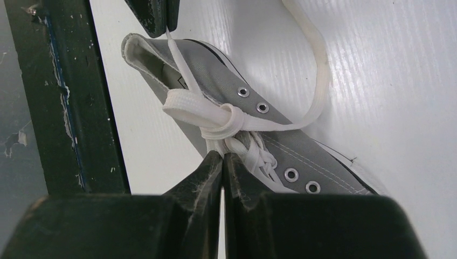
Operator: Quick one: lateral offset from the jaws to the shoe at (210, 81) in cm?
Robot: 0.9 centimetres to the left.
Operator: Quick one: depth of the shoe at (210, 81) in cm?
Robot: 16.3 centimetres.
Operator: What is the fingertip distance to the small knot at (219, 133) in cm?
Robot: 2.8 centimetres.
